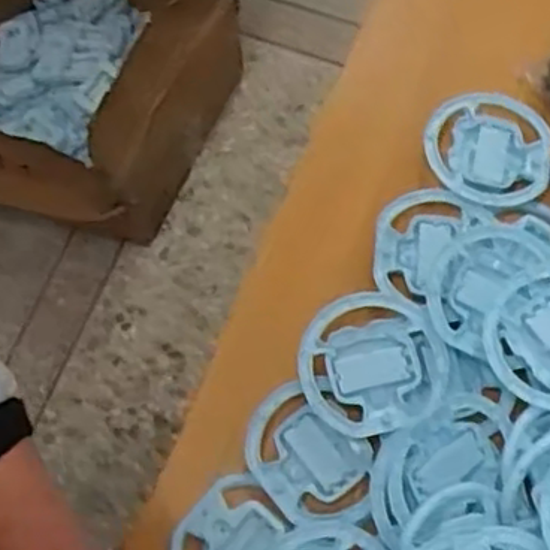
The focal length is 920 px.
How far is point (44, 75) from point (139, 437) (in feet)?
2.169

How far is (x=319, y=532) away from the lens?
637 millimetres

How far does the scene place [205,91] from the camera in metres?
1.627

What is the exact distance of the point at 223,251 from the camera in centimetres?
162.0

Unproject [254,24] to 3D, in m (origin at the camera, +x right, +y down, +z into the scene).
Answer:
(-0.040, -0.492, 1.790)

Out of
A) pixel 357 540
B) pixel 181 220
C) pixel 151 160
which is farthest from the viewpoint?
pixel 181 220

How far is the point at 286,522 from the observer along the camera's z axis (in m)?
0.662

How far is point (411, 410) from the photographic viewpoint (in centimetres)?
67.0

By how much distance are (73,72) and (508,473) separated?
121.5cm

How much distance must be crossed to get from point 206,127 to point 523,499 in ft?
3.774

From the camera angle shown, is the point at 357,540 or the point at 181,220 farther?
the point at 181,220

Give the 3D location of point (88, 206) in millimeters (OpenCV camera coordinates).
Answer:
(-286, -105, 1408)

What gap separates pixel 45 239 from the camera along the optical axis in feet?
5.406

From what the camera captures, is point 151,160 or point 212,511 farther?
point 151,160

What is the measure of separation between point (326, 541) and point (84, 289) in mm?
1026

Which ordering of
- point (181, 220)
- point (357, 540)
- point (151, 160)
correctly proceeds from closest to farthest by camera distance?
1. point (357, 540)
2. point (151, 160)
3. point (181, 220)

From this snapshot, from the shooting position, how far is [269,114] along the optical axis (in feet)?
5.640

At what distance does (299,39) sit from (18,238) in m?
0.652

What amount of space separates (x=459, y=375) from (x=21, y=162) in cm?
88.4

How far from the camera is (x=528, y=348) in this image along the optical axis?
0.671m

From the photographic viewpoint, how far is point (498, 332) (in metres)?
0.680

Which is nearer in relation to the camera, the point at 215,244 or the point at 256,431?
the point at 256,431

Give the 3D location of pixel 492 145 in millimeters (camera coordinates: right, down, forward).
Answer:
(181, -108, 764)
